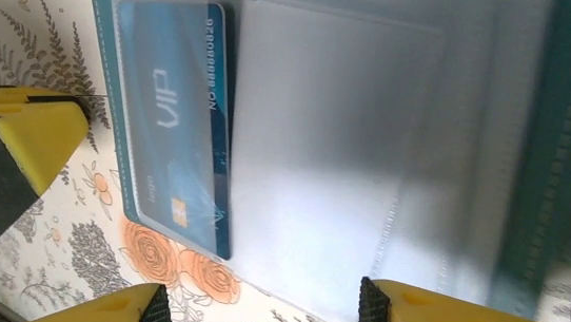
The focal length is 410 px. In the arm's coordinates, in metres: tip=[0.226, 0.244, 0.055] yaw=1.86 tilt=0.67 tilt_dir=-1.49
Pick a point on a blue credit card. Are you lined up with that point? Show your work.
Blue credit card: at (171, 40)
Spot straight below the gripper: (335, 237)
Offset right in the picture ≈ -0.058 m
Offset up in the picture ≈ 0.054 m
Picture right, in the arm's axes = (cos(yaw), sin(yaw)) = (cos(1.86), sin(1.86)) = (-0.285, 0.958)
Picture up, in the arm's axes = (-sin(yaw), cos(yaw)) = (-0.958, -0.285)
Move = offset right × picture right + offset up × picture up = -0.058 × (-0.285, 0.958) + 0.054 × (-0.958, -0.285) = (-0.035, -0.071) m
Target = tip + move = (0.226, 0.244) + (-0.035, -0.071) = (0.191, 0.173) m
Distance to move = √((-0.035)² + (-0.071)²) = 0.079 m
Lined up (within 0.02 m)? 0.079 ≥ 0.02, so no
